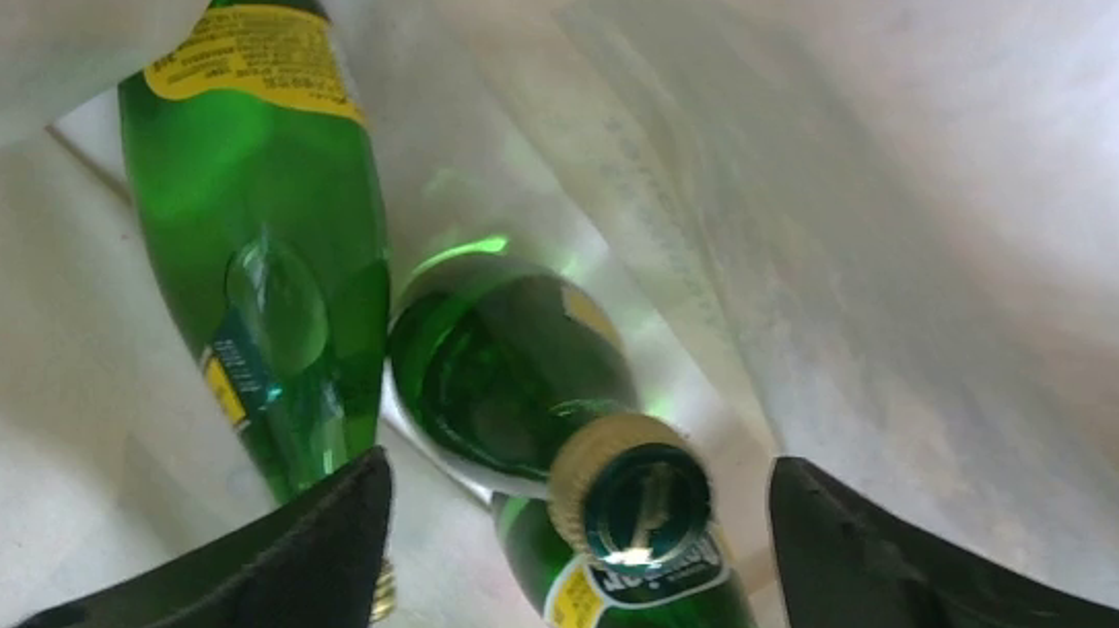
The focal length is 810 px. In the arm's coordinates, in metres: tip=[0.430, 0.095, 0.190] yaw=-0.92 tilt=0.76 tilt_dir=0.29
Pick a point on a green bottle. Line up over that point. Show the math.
Green bottle: pixel (254, 180)
Going straight down, the gripper lands at: (538, 425)
Error right in the image ≈ -0.060 m
Error up in the image ≈ 0.057 m
Image right, in the arm's axes = (cos(yaw), sin(yaw)) = (cos(-0.92), sin(-0.92)) = (0.606, -0.796)
Image up, in the arm's axes = (-sin(yaw), cos(yaw)) = (0.796, 0.606)
Move = error right × image right + error up × image up = -0.060 × (0.606, -0.796) + 0.057 × (0.796, 0.606) = (0.009, 0.082) m
Goal = tip + move = (0.430, 0.095) + (0.009, 0.082) = (0.439, 0.177) m
Length of the move = √(0.009² + 0.082²) = 0.082 m
Lined up before moving (within 0.02 m)? 0.082 ≥ 0.02, so no
